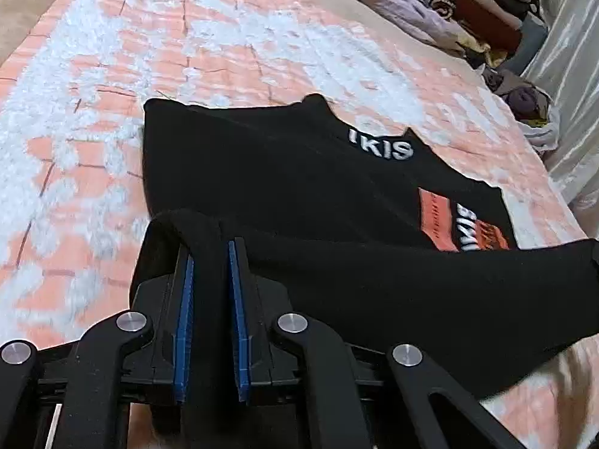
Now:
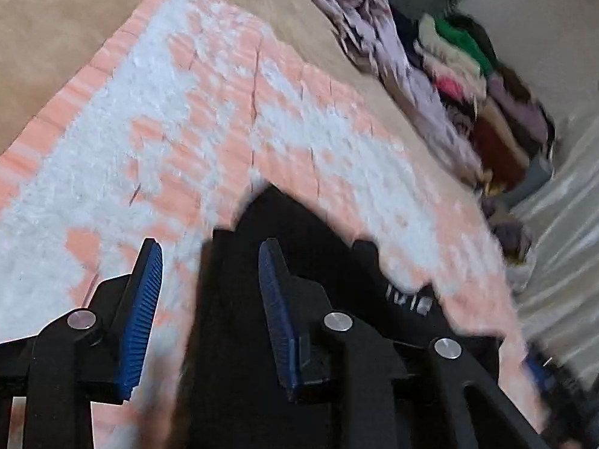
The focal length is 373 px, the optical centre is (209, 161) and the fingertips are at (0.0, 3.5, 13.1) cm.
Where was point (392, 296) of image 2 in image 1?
[359, 139]
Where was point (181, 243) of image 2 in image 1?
[121, 128]
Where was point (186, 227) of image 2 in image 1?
[124, 117]
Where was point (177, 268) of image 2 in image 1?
[120, 145]
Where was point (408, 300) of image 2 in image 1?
[380, 142]
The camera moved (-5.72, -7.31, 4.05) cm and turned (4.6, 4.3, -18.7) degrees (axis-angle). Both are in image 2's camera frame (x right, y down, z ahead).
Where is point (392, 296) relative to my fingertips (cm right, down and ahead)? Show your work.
Same point in image 1: (359, 139)
Lens distortion: too large to triangulate
Depth by eye ≈ 28.8 cm
Right of the camera ≈ 16.4 cm
Down from the camera ≈ 12.0 cm
From the fingertips = (right, down, depth) − fingertips = (16.4, 12.0, 28.8) − (0.0, 3.5, 13.1) = (16.4, 8.5, 15.7) cm
Between the fingers? no
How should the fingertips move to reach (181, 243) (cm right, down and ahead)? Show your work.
Same point in image 1: (121, 128)
Lens distortion: small
With the camera's turn undone = (121, 128) rotated by (-4.6, -4.3, 18.7) degrees = (103, 126)
Disparity in y = 126 − 243 = -117 px
Pixels from centre = 126 − 161 = -35 px
Depth = (focal length × move down − pixels from centre × move ahead) / disparity = (373 × (-7.31) − (-35) × 4.05) / (-117) = (-2726.63 − (-141.75)) / (-117) = -2584.88 / (-117) = 22.1 cm
Right of the camera = (x − centre x) × depth / focal length = (181 − 209) × 22.1 / 373 = -1.7 cm
Down from the camera = (y − centre y) × depth / focal length = (243 − 161) × 22.1 / 373 = 4.9 cm
From the fingertips = (right, down, depth) − fingertips = (-1.7, 4.9, 22.1) − (0.0, 3.5, 13.1) = (-1.7, 1.4, 9.0) cm
Between the fingers? no
